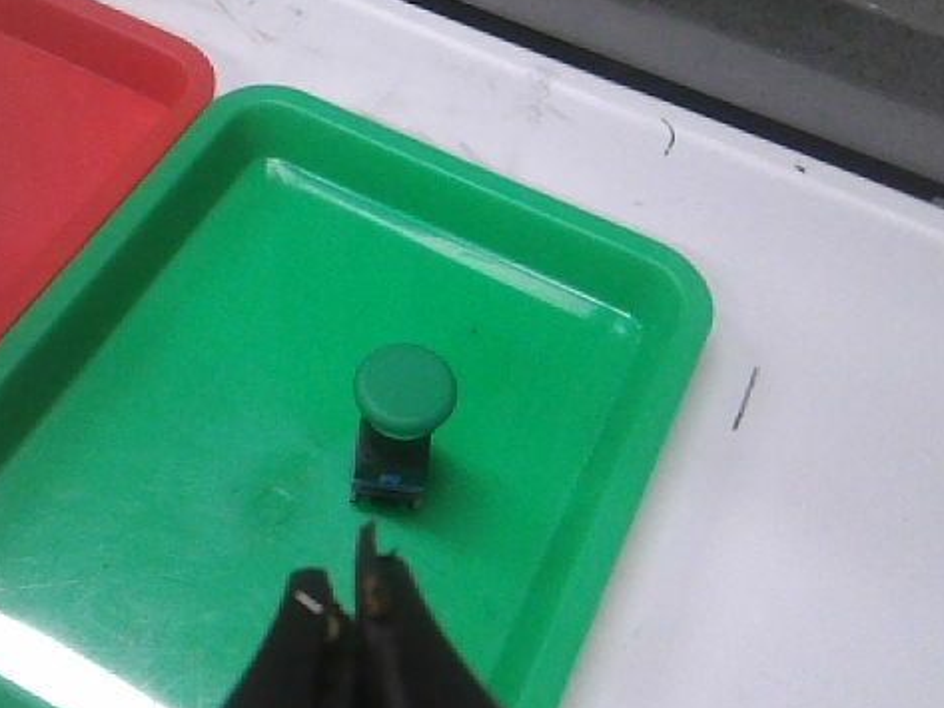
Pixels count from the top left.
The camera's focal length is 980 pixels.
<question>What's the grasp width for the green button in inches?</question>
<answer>1.4 in.</answer>
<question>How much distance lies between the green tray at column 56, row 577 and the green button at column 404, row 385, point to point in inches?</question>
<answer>6.1 in.</answer>
